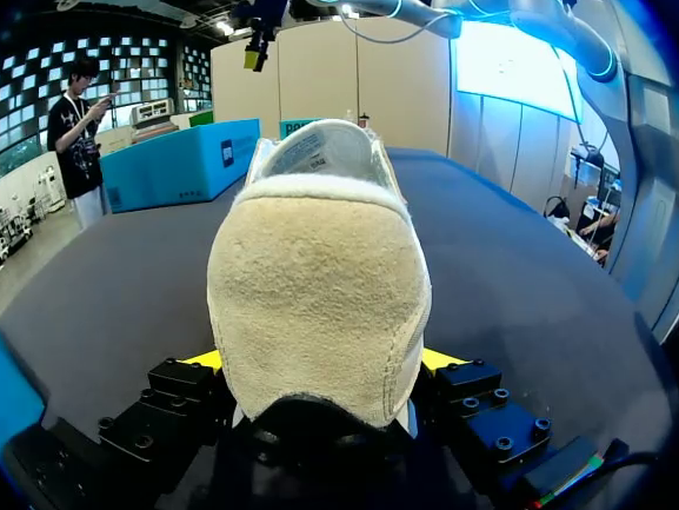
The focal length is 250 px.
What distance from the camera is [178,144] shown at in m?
0.334

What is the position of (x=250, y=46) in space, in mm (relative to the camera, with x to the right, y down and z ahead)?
(-150, -366, 300)

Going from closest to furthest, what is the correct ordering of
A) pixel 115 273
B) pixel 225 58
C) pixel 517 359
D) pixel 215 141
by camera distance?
pixel 517 359
pixel 115 273
pixel 215 141
pixel 225 58

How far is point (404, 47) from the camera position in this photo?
1518mm

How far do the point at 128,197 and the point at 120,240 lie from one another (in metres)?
0.170

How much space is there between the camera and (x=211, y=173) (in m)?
0.390

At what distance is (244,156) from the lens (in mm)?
544

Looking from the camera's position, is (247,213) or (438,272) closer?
(247,213)

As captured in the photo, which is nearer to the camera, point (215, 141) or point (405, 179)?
point (215, 141)

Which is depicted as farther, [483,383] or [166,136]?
[166,136]

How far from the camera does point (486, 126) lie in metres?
1.756

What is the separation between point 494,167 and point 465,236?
2.304 meters

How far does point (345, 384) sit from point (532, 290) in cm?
23.4

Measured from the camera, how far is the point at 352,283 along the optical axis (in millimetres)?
61

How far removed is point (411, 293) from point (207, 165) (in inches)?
17.06

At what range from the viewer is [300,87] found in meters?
1.932

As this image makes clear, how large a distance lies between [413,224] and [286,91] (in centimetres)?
232.9

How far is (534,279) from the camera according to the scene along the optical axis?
8.16 inches

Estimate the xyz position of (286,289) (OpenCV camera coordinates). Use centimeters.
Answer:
(-1.3, 0.9, 6.1)

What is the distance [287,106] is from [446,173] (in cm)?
206.7

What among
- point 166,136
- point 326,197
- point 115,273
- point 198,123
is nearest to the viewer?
point 326,197

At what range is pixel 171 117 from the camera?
9.033ft

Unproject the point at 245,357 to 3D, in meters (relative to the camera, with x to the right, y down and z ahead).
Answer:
(-0.027, 0.030, 0.064)
